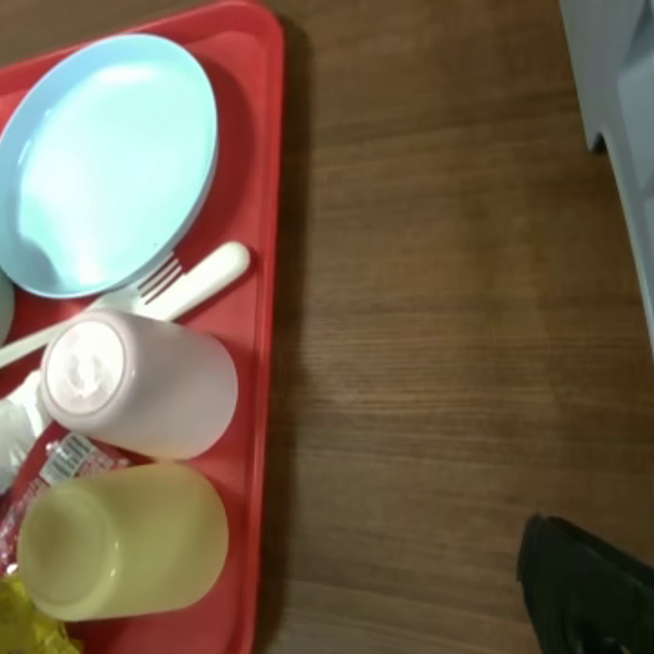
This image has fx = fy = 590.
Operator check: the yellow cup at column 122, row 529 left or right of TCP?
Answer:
left
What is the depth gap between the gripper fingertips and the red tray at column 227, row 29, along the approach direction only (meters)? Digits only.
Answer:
0.358
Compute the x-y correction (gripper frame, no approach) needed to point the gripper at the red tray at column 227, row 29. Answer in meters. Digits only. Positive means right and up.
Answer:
(-0.016, 0.088)
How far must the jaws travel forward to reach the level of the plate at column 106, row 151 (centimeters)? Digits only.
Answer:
34.4
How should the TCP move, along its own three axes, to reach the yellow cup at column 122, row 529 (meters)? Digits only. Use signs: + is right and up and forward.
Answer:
(-0.052, -0.105, 0.112)
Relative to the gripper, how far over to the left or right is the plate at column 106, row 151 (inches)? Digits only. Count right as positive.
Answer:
-3.9
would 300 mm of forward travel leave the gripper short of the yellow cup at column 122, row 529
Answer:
no
